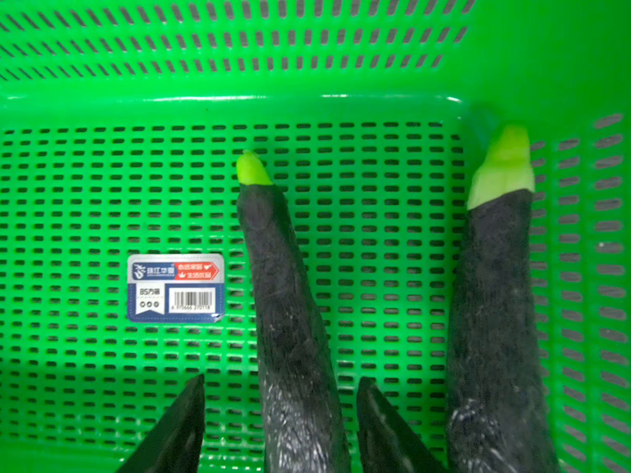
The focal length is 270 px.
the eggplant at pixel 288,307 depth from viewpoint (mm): 100
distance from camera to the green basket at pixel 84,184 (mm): 138
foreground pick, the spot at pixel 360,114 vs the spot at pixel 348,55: spot at pixel 348,55
